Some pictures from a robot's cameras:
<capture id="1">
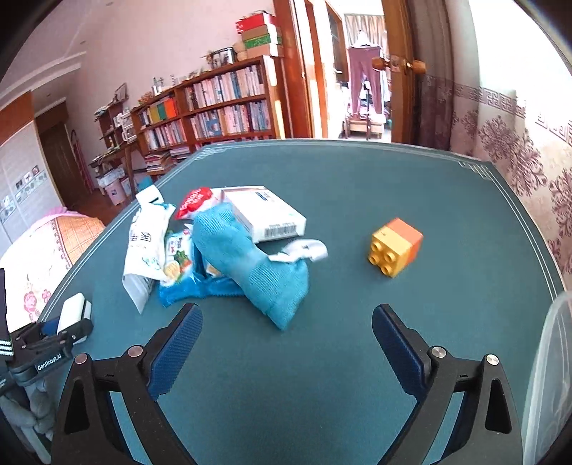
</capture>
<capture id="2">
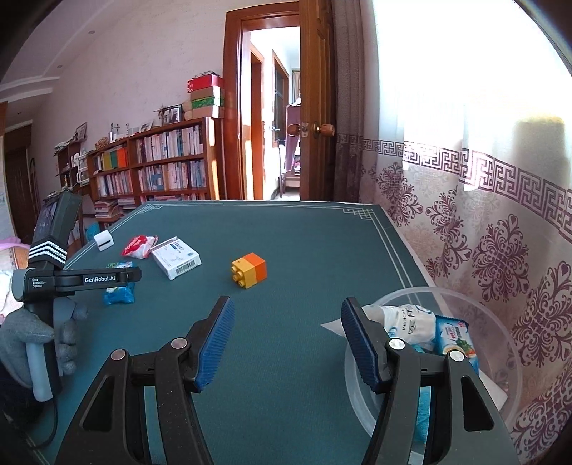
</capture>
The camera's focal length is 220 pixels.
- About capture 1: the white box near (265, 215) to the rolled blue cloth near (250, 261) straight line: 8 centimeters
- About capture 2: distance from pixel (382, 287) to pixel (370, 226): 21 centimeters
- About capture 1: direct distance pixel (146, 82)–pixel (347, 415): 265 centimeters
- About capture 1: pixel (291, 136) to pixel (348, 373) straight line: 156 centimeters
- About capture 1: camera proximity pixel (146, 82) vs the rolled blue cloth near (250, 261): the rolled blue cloth near (250, 261)
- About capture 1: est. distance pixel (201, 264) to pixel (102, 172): 336 centimeters
